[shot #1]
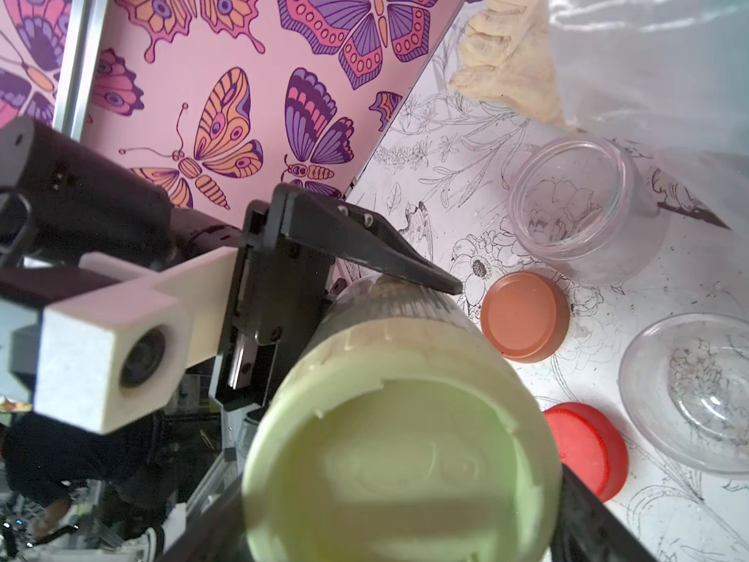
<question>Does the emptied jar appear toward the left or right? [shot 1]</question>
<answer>right</answer>
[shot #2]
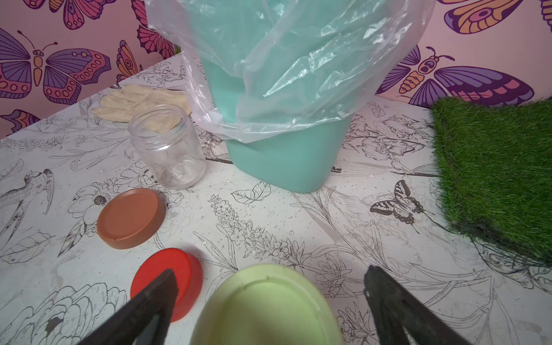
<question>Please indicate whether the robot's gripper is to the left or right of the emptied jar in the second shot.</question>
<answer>right</answer>
